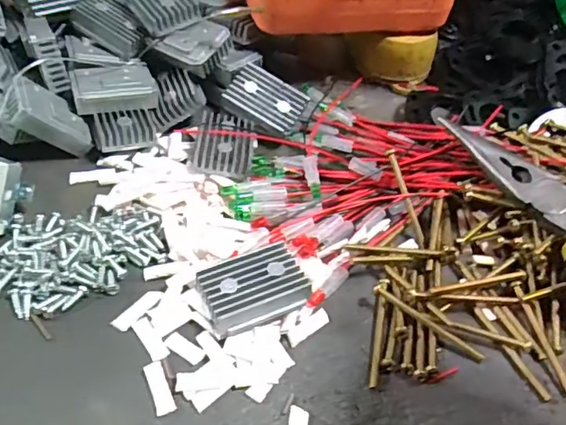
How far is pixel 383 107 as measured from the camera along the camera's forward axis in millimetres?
365

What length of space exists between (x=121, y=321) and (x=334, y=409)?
10.0cm

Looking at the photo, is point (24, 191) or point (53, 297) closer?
point (53, 297)

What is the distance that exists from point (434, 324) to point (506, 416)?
4.7 centimetres

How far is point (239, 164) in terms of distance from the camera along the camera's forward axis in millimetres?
300

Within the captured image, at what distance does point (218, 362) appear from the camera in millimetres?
232

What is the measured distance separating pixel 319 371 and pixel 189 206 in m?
0.109

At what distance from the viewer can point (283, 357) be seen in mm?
237

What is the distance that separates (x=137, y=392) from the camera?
0.729 ft

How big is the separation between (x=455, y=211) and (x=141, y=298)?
0.178 meters

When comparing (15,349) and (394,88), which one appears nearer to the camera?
(15,349)

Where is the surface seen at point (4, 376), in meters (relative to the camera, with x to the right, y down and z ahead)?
(-0.115, 0.068, 0.226)

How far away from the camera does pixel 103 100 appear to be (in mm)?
309

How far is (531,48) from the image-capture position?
0.392m

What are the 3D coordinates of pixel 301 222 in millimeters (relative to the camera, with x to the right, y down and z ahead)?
(9, 5, 279)

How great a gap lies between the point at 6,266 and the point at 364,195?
180 millimetres

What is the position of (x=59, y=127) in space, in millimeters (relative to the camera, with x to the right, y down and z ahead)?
(-119, -45, 291)

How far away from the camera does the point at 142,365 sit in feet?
0.753

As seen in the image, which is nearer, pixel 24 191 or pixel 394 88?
pixel 24 191

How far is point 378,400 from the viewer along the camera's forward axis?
0.231m

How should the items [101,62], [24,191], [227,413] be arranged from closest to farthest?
[227,413] → [24,191] → [101,62]

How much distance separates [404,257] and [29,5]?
0.258 metres

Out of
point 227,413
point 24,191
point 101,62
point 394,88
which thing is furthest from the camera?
point 394,88
